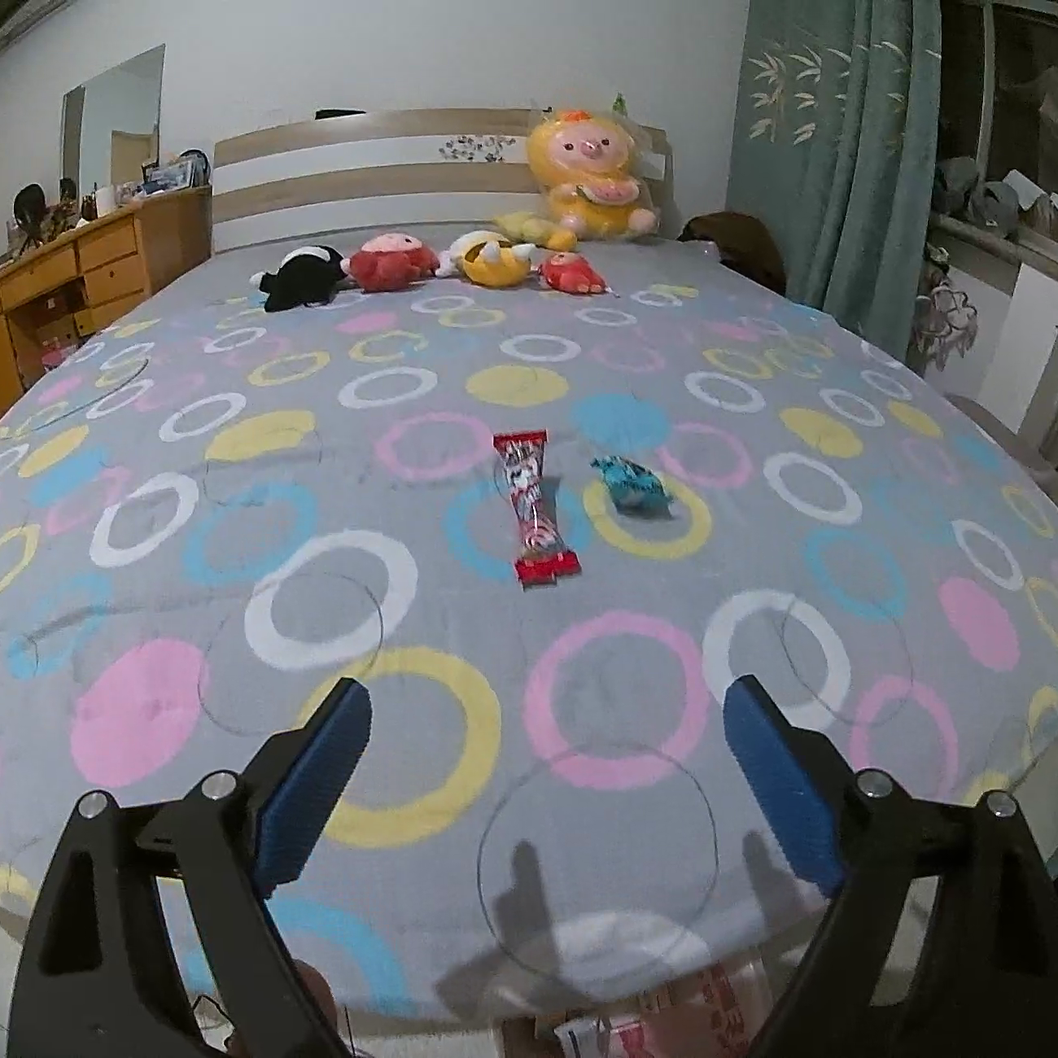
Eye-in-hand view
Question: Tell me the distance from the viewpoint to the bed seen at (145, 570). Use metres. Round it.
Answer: It's 0.27 m away.

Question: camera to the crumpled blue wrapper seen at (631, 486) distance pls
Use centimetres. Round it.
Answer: 35 cm from the camera.

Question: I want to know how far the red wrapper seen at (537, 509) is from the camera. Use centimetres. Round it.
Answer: Roughly 31 cm.

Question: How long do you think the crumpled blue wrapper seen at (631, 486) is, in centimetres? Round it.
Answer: Somewhere around 6 cm.

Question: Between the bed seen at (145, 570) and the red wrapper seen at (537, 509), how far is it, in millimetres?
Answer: I get 287 mm.

